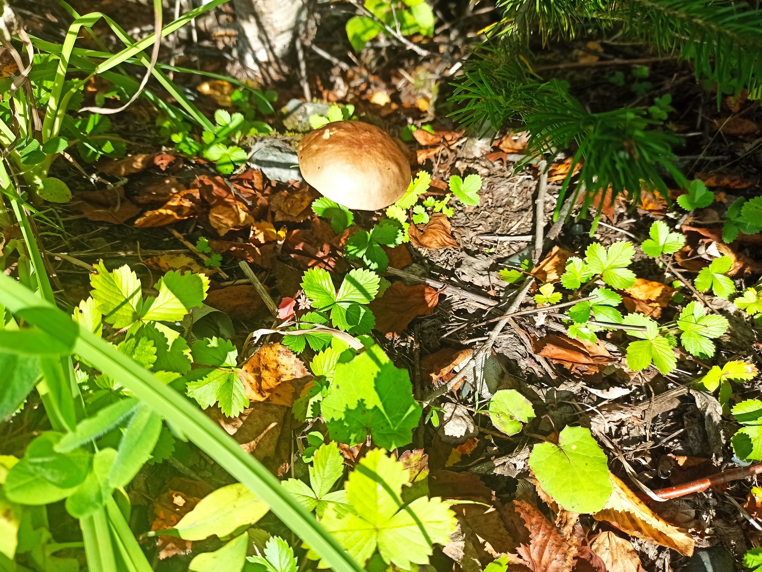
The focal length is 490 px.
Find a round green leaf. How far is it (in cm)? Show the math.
Position in the image: (573, 471)
Edges: (551, 442), (600, 509)
Span in pixels = sqrt((600 - 551)^2 + (509 - 442)^2) = 83 px
Actual span: about 4.4 cm
Depth = focal length * actual span / span in pixels = 490 * 4.4 / 83 = 26.0 cm
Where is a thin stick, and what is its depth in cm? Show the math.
Position in the image: (540, 212)
Edges: (535, 265), (544, 159)
Span in pixels = sqrt((544 - 535)^2 + (265 - 159)^2) = 106 px
Actual span: about 8.0 cm
Depth = focal length * actual span / span in pixels = 490 * 8.0 / 106 = 37.0 cm
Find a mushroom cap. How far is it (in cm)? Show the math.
Position in the image: (354, 164)
Edges: (298, 144), (408, 184)
Span in pixels = sqrt((408 - 298)^2 + (184 - 144)^2) = 117 px
Actual span: about 8.3 cm
Depth = focal length * actual span / span in pixels = 490 * 8.3 / 117 = 34.8 cm
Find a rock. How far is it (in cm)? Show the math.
Position in the image: (276, 160)
Edges: (252, 146), (303, 179)
Span in pixels = sqrt((303 - 252)^2 + (179 - 146)^2) = 61 px
Actual span: about 4.9 cm
Depth = focal length * actual span / span in pixels = 490 * 4.9 / 61 = 39.4 cm
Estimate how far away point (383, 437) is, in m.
0.241
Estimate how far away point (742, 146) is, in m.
0.397
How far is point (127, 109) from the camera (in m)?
0.392
